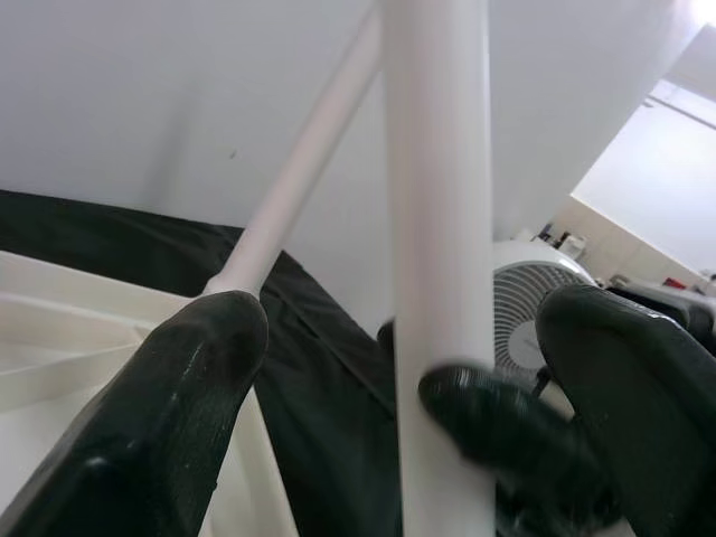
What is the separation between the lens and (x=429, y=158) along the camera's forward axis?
11.7 centimetres

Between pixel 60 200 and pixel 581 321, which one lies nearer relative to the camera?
pixel 581 321

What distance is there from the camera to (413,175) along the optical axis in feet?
0.392

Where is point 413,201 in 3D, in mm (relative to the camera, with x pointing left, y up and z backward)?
(-13, 18, -120)

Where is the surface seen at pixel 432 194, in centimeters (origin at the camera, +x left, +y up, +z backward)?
(-1.8, 1.9, -11.7)

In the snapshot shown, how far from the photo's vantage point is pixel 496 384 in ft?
0.354

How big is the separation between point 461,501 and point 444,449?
0.051 ft

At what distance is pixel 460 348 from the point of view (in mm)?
119

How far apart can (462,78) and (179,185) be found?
1.660ft

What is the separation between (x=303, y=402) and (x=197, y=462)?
0.410 metres

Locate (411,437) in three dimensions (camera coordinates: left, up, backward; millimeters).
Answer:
(-13, -45, -121)

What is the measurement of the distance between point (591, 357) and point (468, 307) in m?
0.040

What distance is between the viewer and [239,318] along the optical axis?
0.088 m

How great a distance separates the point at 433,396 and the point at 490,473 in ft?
0.079

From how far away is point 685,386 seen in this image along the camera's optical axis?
0.063m

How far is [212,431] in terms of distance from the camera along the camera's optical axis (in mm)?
73

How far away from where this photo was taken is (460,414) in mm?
106

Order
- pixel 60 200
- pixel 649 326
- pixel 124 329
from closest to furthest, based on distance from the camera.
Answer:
1. pixel 649 326
2. pixel 124 329
3. pixel 60 200

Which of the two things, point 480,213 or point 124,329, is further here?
point 124,329

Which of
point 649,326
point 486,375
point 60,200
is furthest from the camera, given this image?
point 60,200

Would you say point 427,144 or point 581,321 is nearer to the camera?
point 581,321

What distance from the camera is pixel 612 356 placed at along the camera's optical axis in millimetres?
77
